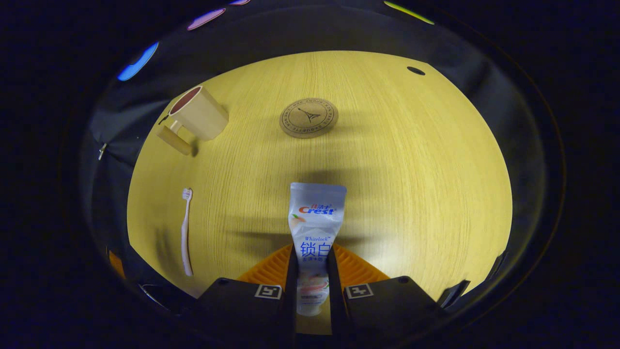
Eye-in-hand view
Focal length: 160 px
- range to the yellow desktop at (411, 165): 17.7 centimeters
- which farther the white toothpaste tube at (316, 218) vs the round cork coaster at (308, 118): the round cork coaster
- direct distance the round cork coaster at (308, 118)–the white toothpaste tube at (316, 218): 18.1 centimeters
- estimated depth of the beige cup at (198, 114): 18.6 centimeters
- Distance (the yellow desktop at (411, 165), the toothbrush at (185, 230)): 37.1 centimeters
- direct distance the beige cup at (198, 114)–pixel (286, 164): 18.2 centimeters
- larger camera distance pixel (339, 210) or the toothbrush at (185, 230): the toothbrush at (185, 230)
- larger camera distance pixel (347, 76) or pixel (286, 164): pixel (347, 76)
